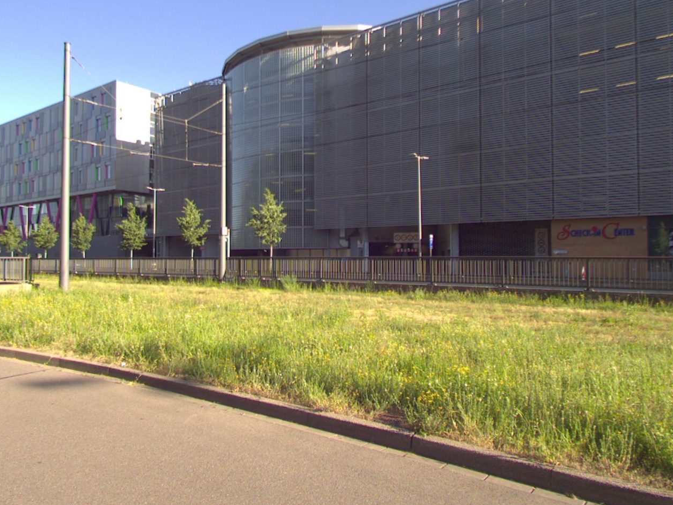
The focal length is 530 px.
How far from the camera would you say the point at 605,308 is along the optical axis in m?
15.8

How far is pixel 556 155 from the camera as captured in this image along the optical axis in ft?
141

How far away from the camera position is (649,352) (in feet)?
27.1

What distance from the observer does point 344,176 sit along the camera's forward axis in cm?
5629

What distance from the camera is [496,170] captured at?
149ft

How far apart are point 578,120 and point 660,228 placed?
918 centimetres

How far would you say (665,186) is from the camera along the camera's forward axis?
3930 centimetres

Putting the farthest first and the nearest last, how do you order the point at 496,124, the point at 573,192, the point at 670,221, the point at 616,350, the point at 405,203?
the point at 405,203 > the point at 496,124 > the point at 573,192 > the point at 670,221 > the point at 616,350

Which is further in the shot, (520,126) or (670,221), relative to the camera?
(520,126)

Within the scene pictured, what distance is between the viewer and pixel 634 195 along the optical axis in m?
40.3

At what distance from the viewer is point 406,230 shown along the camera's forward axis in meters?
58.7

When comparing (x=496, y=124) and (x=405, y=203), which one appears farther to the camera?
(x=405, y=203)

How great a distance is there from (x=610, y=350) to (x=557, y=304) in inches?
353

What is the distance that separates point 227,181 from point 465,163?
29233mm

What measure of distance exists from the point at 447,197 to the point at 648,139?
14658 millimetres

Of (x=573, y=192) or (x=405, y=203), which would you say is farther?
(x=405, y=203)

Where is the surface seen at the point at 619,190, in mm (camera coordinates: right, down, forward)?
(19695, -4302, 40688)

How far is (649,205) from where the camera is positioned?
3983 cm

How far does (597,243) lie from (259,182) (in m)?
32.5

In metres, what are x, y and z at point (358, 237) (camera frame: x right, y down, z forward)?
(2.08, -1.56, 55.60)

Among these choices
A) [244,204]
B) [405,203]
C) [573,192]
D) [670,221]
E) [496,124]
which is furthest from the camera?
[244,204]

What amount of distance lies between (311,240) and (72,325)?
47.3 metres

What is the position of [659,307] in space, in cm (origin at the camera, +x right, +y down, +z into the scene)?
(864, 144, 1585)
